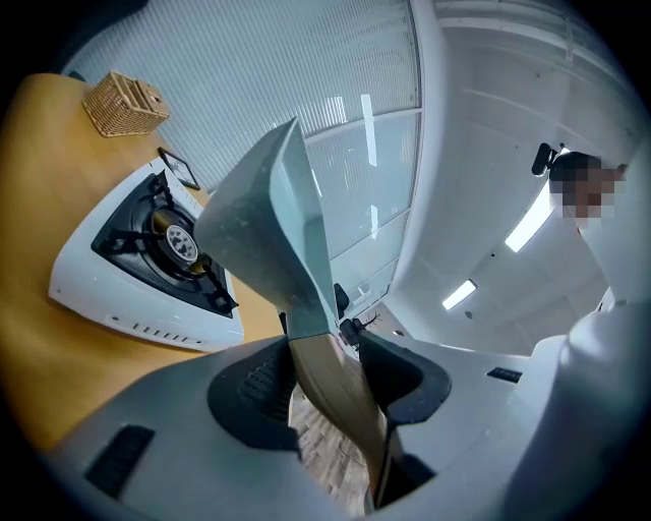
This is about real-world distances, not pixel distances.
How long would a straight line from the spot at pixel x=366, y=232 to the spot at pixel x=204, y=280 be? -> 150 cm
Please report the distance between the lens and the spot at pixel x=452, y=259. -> 228 cm
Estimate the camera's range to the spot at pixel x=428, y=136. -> 101 cm
